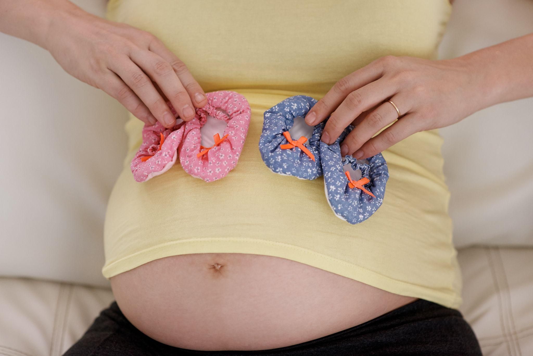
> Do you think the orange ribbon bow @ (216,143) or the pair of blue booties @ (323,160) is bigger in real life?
the pair of blue booties
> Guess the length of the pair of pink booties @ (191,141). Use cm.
12.4cm
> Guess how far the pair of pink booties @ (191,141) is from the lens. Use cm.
56.1cm
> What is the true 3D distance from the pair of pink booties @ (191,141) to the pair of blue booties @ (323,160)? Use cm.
12.9cm
